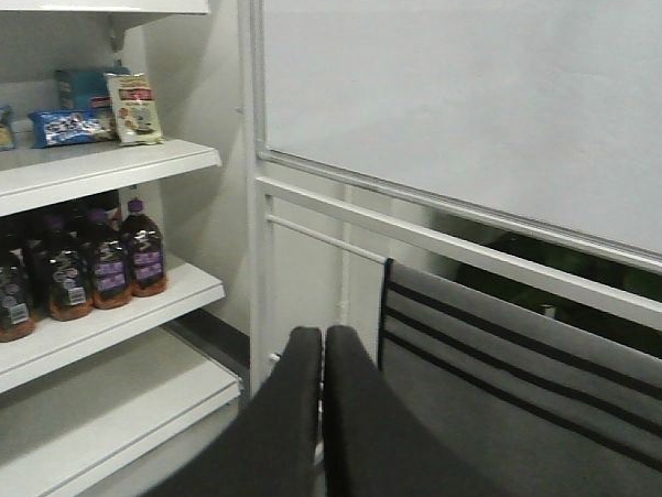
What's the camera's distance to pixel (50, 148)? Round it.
109 cm
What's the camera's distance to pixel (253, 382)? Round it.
99 cm
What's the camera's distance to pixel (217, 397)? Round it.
127 cm
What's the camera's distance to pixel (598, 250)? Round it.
52 cm
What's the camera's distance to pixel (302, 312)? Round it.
138 cm
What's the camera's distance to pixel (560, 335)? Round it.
58 cm
